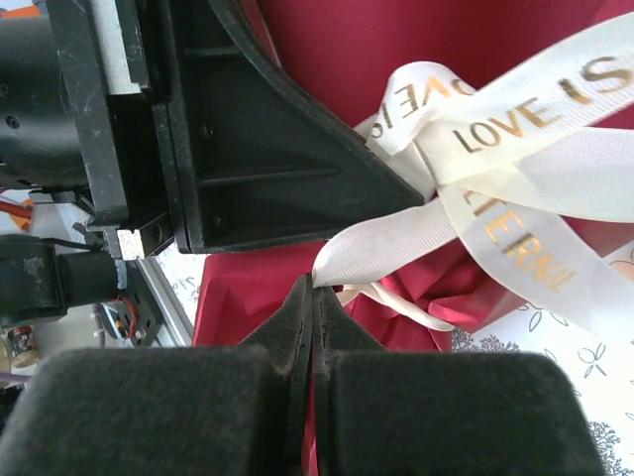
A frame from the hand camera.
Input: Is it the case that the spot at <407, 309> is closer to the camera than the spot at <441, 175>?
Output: No.
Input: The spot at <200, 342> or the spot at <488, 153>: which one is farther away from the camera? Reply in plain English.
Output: Seen from the camera, of the spot at <200, 342> and the spot at <488, 153> the further one is the spot at <200, 342>.
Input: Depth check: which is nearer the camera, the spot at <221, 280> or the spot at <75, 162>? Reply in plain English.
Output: Of the spot at <221, 280> and the spot at <75, 162>, nearest the camera position is the spot at <75, 162>.
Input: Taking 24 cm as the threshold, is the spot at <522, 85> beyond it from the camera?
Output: No.
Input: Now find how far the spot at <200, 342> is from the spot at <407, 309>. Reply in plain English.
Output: Measured point to point, the spot at <407, 309> and the spot at <200, 342> are 9.9 cm apart.
